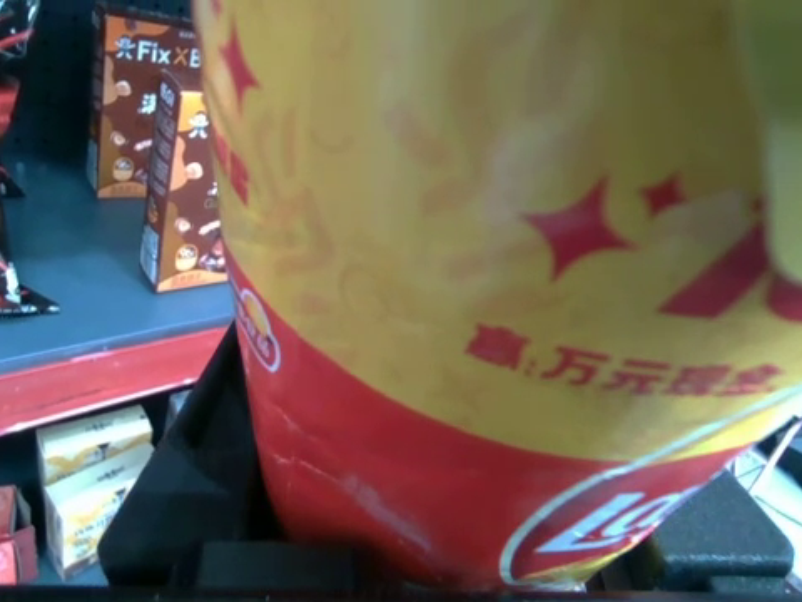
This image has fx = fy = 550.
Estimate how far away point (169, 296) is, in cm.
48.7
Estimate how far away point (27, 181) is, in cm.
53.8
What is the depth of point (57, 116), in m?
0.59
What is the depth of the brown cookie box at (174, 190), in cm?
46.9
